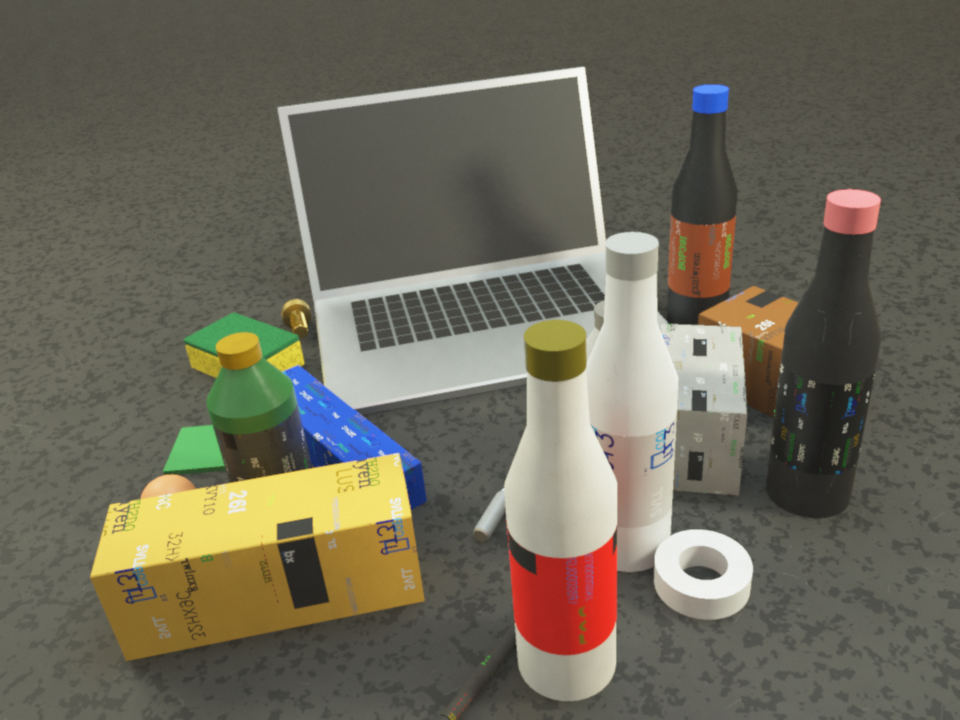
the bottle @ column 702, row 214/the box @ column 708, row 407 closer to camera:
The box.
the surface at column 938, row 114 camera range:
1378 millimetres.
closer: the surface at column 868, row 419 or the surface at column 604, row 61:
The surface at column 868, row 419.
estimated depth of the surface at column 165, row 527:
547 millimetres.
nearer the camera, the surface at column 690, row 204 or the surface at column 415, row 29:
The surface at column 690, row 204.
depth of the surface at column 201, row 590:
536 millimetres.
